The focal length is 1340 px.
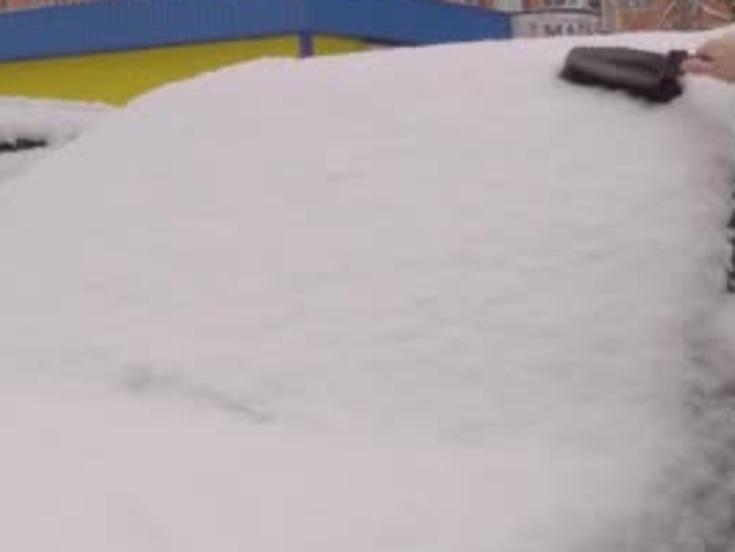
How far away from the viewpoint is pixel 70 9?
13.1m

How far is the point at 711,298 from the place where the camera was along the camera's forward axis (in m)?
1.69

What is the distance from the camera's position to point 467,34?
13.2 m

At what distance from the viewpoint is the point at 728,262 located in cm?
175

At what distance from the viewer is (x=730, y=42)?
6.49 feet

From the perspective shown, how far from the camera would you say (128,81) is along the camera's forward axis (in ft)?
42.5

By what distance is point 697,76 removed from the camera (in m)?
1.98

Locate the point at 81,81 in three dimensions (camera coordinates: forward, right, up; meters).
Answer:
(13.44, -2.76, 1.89)

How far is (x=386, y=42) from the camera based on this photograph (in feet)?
40.1

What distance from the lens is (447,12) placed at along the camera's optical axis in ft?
41.5
